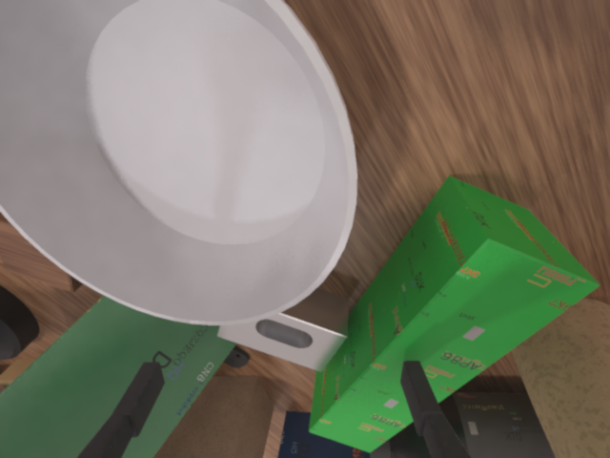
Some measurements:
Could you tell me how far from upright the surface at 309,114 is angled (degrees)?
90

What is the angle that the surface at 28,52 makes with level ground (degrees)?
74

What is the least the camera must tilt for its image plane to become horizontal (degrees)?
34

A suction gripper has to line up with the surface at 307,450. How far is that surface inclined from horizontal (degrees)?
90

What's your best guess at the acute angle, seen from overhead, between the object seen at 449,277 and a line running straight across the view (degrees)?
69

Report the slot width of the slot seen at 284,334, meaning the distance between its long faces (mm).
16

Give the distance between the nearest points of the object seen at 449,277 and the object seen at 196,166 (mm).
37

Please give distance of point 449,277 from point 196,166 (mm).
115

